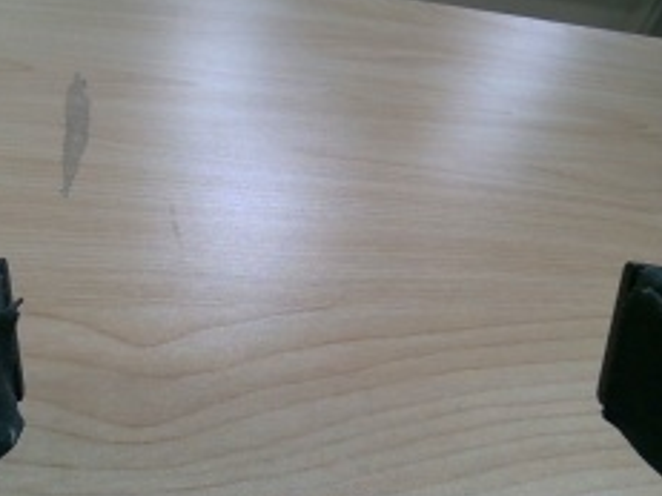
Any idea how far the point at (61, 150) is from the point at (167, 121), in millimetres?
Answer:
Around 50 mm.
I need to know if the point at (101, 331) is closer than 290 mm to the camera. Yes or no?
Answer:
Yes.
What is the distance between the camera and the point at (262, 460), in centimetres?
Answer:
Around 14.2 cm.
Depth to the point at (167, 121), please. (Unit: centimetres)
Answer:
Around 25.4 cm.
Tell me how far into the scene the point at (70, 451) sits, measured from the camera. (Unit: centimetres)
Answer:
Around 12.9 cm.
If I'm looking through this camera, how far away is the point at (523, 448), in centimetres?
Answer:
Around 16.8 cm.
